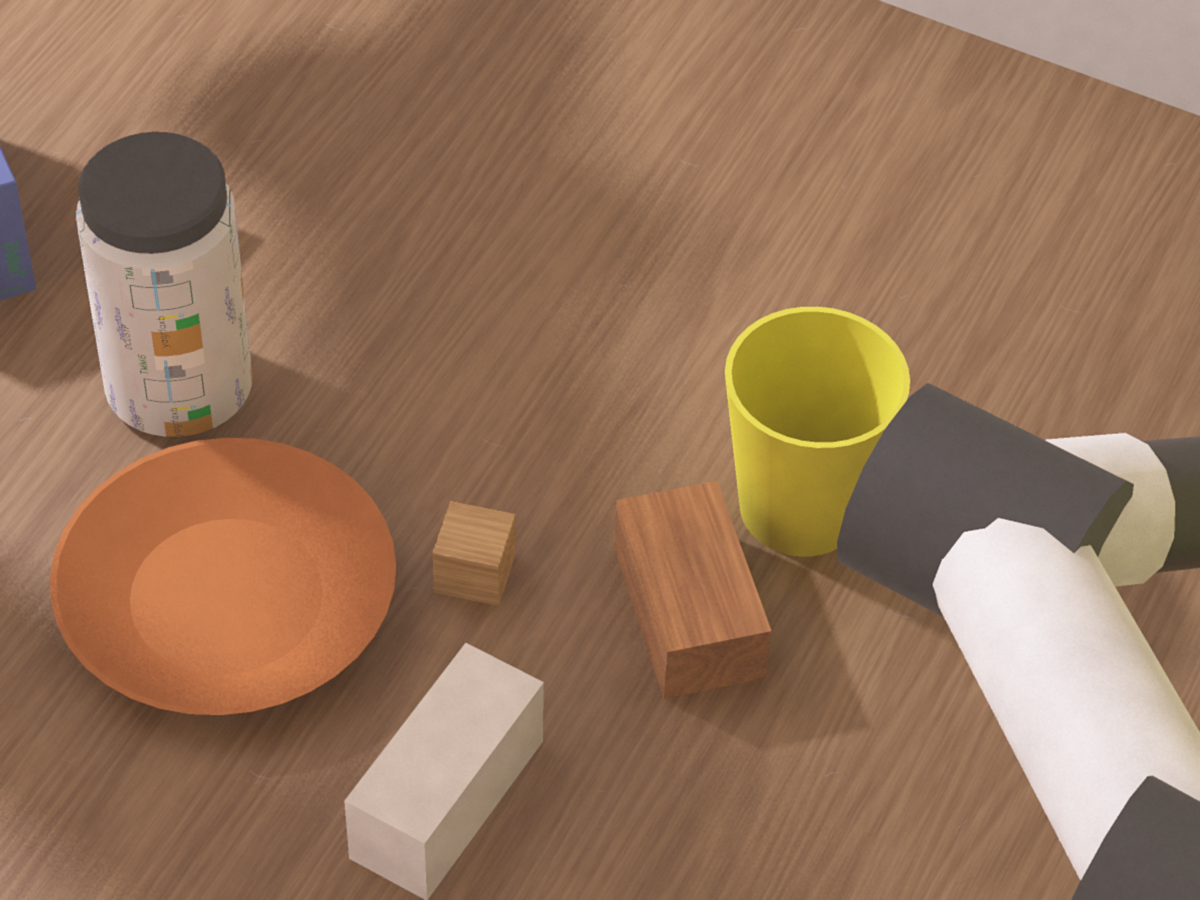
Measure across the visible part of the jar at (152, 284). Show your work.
Physical size ≈ 7.2 cm
Endpoints: (88, 292), (241, 275)
Size in the image = √((241 − 88)² + (292 − 275)²) = 154 px
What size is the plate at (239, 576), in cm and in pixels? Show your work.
Physical size ≈ 16.0 cm
Endpoints: (50, 576), (394, 576)
Size in the image = 394 − 50 = 344 px
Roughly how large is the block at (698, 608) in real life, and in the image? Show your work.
Physical size ≈ 9.7 cm
Endpoints: (660, 492), (724, 685)
Size in the image = √((724 − 660)² + (685 − 492)²) = 203 px
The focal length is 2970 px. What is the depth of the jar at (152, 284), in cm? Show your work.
Depth = focal length × physical size / size in the image = 2970 × 7.2 / 154 = 138.9 cm
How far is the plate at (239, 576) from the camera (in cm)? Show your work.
Depth = focal length × physical size / size in the image = 2970 × 16.0 / 344 = 138.1 cm
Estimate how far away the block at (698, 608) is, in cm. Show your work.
Depth = focal length × physical size / size in the image = 2970 × 9.7 / 203 = 141.9 cm
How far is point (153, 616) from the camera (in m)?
1.39
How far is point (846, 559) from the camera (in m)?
1.15
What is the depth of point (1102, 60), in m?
1.62
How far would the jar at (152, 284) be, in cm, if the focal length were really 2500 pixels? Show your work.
Depth = focal length × physical size / size in the image = 2500 × 7.2 / 154 = 116.9 cm
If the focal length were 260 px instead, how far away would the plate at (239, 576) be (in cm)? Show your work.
Depth = focal length × physical size / size in the image = 260 × 16.0 / 344 = 12.1 cm
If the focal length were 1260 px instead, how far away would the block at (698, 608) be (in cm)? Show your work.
Depth = focal length × physical size / size in the image = 1260 × 9.7 / 203 = 60.2 cm
